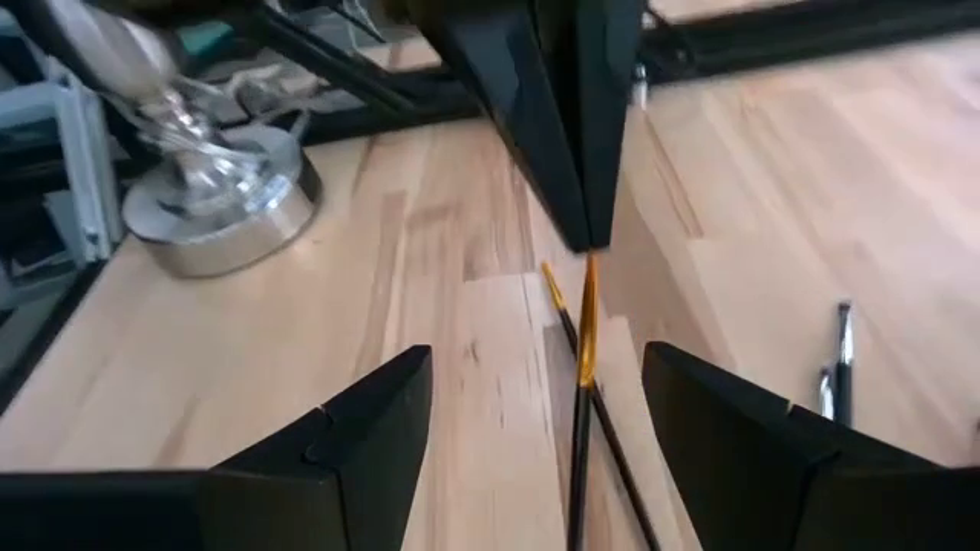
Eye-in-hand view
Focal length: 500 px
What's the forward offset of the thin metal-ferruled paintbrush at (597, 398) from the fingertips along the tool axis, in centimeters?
9.9 centimeters
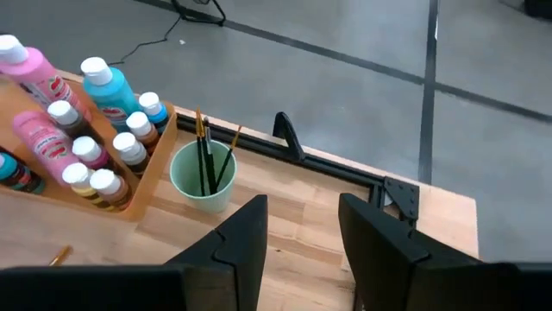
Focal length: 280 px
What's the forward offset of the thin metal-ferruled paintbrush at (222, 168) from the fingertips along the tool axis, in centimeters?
25.1 centimeters
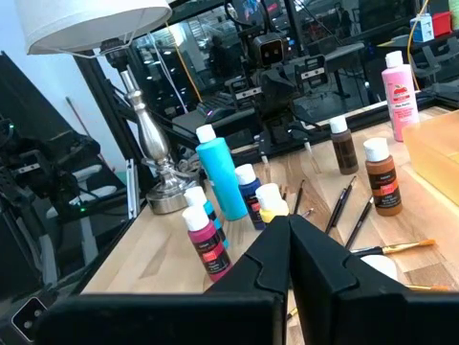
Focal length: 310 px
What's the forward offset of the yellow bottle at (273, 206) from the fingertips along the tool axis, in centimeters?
22.4 centimeters
